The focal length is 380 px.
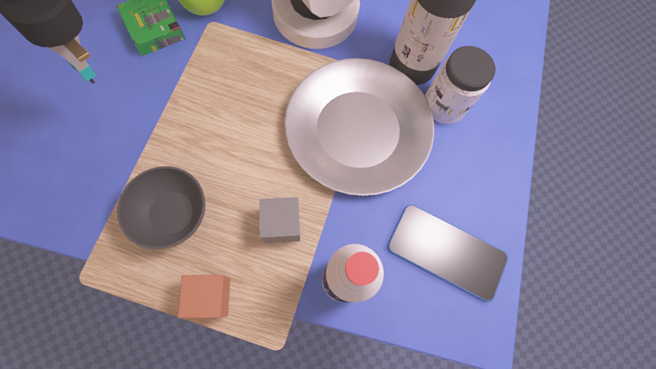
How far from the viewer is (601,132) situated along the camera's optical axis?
57.10 inches

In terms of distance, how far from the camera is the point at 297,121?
1.837ft

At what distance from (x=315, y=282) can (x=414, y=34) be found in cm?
35.5

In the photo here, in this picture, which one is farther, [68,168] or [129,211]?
[68,168]

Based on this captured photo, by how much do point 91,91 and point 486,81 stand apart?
56.1cm

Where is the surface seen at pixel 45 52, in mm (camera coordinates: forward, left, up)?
(589, 434, 203)

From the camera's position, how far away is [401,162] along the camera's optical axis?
55.5 cm

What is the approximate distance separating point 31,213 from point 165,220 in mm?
180

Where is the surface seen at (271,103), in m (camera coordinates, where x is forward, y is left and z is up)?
(0.584, 0.085, 0.123)

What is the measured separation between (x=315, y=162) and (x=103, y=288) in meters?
0.32

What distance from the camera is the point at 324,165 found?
54.8 centimetres

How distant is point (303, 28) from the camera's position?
587mm

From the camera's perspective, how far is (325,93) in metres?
0.58

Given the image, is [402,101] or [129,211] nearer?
[129,211]

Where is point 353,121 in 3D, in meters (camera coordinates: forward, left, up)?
(0.579, -0.038, 0.095)

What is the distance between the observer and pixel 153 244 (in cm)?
48.7

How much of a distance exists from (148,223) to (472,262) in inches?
17.35

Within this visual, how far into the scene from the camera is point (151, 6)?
0.59 m

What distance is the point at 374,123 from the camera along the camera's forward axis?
1.901ft

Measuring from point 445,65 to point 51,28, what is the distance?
440 millimetres
